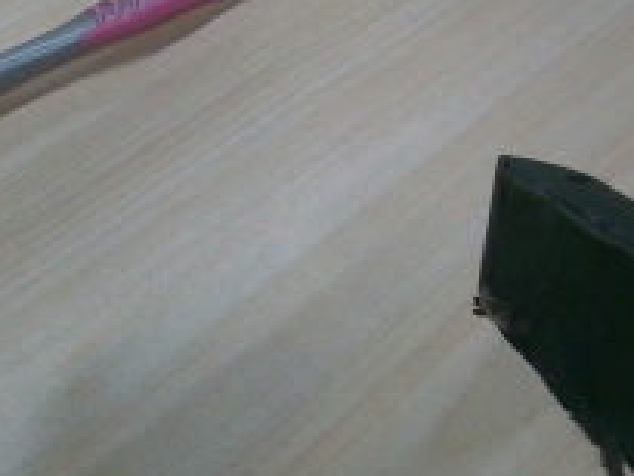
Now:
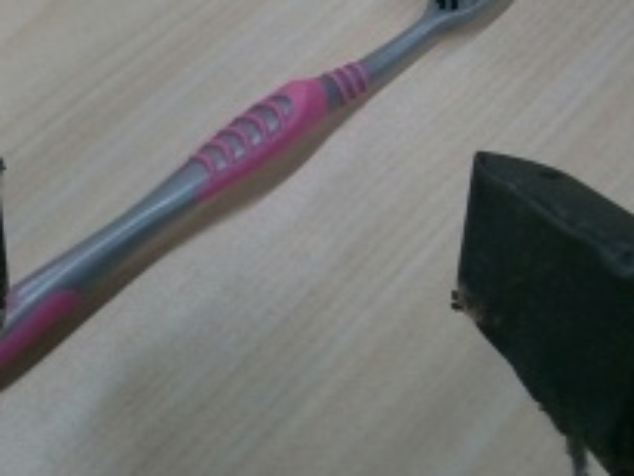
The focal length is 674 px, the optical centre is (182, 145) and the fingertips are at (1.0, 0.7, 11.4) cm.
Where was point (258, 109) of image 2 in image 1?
out of view
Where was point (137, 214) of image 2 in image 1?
[30, 47]
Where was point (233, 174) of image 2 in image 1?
[118, 26]
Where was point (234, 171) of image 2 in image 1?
[120, 24]
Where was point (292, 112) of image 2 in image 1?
out of view
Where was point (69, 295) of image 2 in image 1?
out of view
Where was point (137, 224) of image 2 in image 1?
[29, 53]
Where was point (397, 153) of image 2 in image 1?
[269, 37]
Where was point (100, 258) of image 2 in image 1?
out of view
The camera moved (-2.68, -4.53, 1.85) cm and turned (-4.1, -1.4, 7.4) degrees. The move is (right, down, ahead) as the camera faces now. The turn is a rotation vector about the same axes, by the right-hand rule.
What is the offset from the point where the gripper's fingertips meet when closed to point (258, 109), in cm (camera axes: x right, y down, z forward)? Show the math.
Same point in image 1: out of view, so can't triangulate
Depth ≈ 15.1 cm
Right of the camera = (x - centre x) * depth / focal length = (258 - 182) * 15.1 / 674 = 1.7 cm
Down from the camera = (y - centre y) * depth / focal length = (109 - 145) * 15.1 / 674 = -0.8 cm
From the fingertips = (right, down, depth) - fingertips = (1.7, -0.8, 15.1) - (1.0, 0.7, 11.4) = (0.7, -1.5, 3.7) cm
Between the fingers? no
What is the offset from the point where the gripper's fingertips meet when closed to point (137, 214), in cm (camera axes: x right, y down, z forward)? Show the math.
Same point in image 1: (30, 47)
Lens distortion: small
With the camera's turn undone = (30, 47) rotated by (4.1, 1.4, -7.4) degrees = (31, 18)
Disparity in y = 18 - 214 = -196 px
Pixels from centre = 18 - 145 = -127 px
Depth = (focal length * move down - pixels from centre * move ahead) / disparity = (674 * (-4.53) - (-127) * 1.85) / (-196) = (-3053.22 - (-234.95)) / (-196) = -2818.27 / (-196) = 14.4 cm
Right of the camera = (x - centre x) * depth / focal length = (137 - 182) * 14.4 / 674 = -1.0 cm
Down from the camera = (y - centre y) * depth / focal length = (214 - 145) * 14.4 / 674 = 1.5 cm
From the fingertips = (right, down, depth) - fingertips = (-1.0, 1.5, 14.4) - (1.0, 0.7, 11.4) = (-2.0, 0.8, 3.0) cm
Between the fingers? no
